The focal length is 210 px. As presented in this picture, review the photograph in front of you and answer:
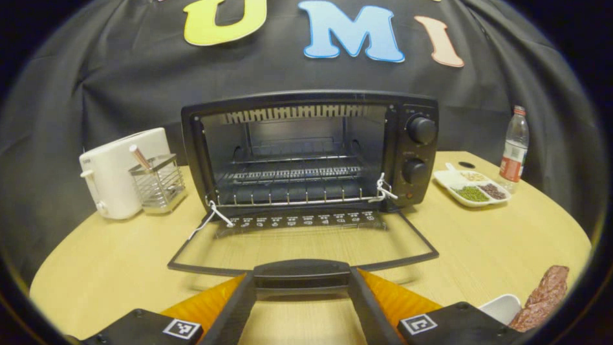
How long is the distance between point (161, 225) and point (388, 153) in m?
0.412

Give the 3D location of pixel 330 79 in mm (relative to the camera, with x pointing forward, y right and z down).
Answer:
(603, 79, -340)

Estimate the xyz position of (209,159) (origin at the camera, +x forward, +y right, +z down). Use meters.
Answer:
(0.282, -0.144, -0.023)

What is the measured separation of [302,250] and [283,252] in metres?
0.024

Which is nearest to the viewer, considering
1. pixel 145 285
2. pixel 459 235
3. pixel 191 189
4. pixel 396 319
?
pixel 396 319

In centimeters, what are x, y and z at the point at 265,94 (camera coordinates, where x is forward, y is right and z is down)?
(22.9, -4.8, -10.6)

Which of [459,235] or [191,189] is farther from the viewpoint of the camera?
[191,189]

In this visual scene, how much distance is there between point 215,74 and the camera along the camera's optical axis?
0.552m

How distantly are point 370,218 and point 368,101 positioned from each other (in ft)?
0.613

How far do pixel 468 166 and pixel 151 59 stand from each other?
1117 mm

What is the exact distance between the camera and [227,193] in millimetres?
328

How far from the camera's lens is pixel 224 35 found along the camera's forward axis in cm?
50.2

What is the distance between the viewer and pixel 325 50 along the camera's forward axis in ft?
1.833

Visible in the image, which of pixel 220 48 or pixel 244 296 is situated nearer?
pixel 244 296

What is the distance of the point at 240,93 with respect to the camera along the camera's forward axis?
1.948 ft

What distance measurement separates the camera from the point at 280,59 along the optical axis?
561mm

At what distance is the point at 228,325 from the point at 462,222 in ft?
1.121

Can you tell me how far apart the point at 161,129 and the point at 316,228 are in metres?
0.488

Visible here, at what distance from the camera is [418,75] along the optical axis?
59.9 centimetres

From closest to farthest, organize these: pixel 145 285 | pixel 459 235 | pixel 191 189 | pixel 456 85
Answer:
1. pixel 145 285
2. pixel 459 235
3. pixel 191 189
4. pixel 456 85

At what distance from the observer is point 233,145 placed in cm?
38.4

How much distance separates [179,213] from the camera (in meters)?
0.354
